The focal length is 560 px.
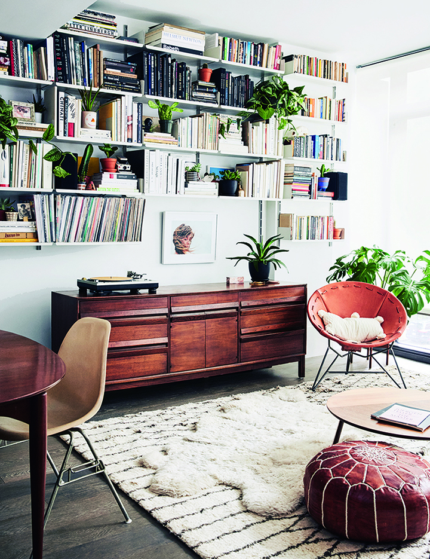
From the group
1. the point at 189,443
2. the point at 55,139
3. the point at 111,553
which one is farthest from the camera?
the point at 55,139

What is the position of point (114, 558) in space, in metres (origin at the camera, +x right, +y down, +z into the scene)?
(-0.41, 1.15, 2.30)

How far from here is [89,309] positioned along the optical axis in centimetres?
392

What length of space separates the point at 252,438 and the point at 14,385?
1960 mm

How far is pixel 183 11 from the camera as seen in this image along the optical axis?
14.6ft

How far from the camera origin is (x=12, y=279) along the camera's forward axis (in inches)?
163

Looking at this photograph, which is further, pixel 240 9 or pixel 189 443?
pixel 240 9

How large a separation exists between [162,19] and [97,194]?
1.58 metres

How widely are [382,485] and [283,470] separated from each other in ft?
2.74

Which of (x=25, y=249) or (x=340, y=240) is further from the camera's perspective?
(x=340, y=240)

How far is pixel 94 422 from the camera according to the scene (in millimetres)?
3803

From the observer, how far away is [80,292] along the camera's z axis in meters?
4.07

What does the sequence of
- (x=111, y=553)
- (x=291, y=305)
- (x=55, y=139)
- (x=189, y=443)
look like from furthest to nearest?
(x=291, y=305) → (x=55, y=139) → (x=189, y=443) → (x=111, y=553)

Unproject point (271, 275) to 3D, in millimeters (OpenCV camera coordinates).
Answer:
(547, -35, 5402)

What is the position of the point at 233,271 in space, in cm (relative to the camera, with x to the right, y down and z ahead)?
(18, -7, 534)

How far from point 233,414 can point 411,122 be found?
3761mm

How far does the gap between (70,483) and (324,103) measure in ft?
13.9

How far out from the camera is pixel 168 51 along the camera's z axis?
4.41m

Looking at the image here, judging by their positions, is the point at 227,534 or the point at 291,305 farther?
the point at 291,305

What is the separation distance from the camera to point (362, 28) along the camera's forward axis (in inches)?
193

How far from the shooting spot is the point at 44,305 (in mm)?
4305

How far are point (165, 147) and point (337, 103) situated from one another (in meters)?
2.05

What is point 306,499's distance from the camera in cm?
259
